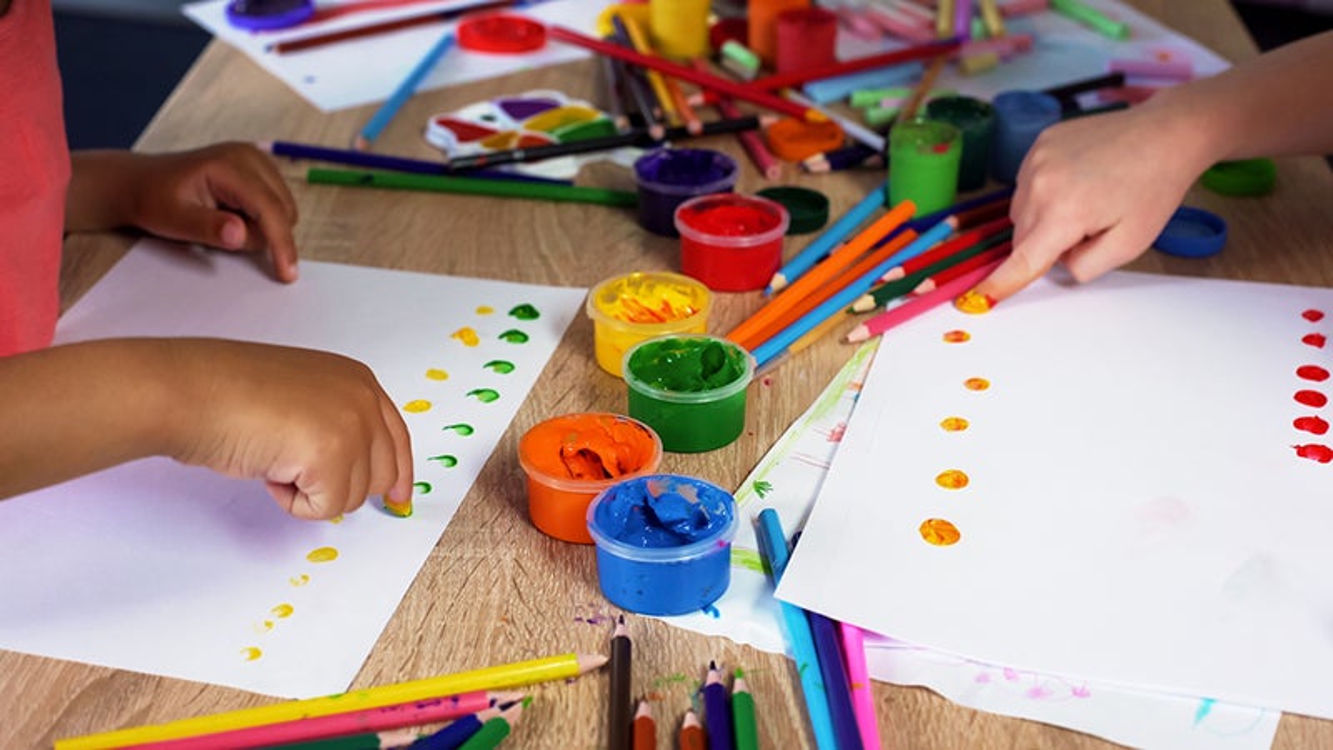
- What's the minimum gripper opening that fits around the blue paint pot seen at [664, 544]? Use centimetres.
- Close to 4.0 centimeters.
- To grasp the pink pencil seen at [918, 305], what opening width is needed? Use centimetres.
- I'd put it at 0.6 centimeters.
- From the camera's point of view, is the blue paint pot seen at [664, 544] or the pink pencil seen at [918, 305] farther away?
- The farther one is the pink pencil.
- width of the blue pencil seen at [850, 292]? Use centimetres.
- Somewhere near 0.6 centimeters.
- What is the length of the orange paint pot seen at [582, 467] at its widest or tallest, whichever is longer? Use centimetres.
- around 4.2 centimeters
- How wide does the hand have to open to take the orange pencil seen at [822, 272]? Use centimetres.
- Just about 0.6 centimeters.
